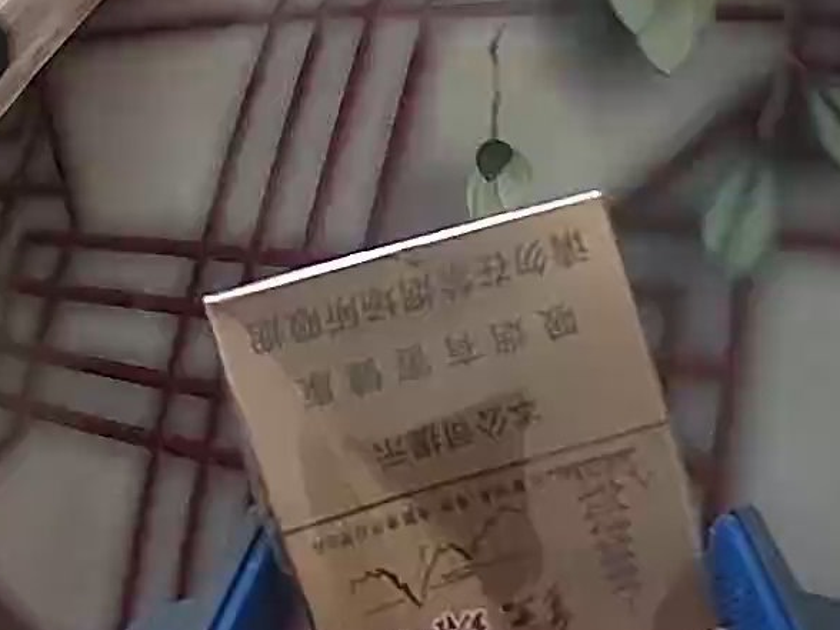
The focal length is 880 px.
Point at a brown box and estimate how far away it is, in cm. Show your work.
Location: (450, 407)
Opposite edges: (309, 608), (689, 492)
Apparent span = sqrt((689 - 309)^2 + (608 - 492)^2) = 397 px
True span ≈ 5.1 cm
Distance from the camera = focal length * true span / apparent span = 880 * 5.1 / 397 = 11.3 cm
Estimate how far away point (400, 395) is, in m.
0.110
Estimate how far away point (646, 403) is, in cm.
11.5
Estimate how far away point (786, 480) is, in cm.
14.8
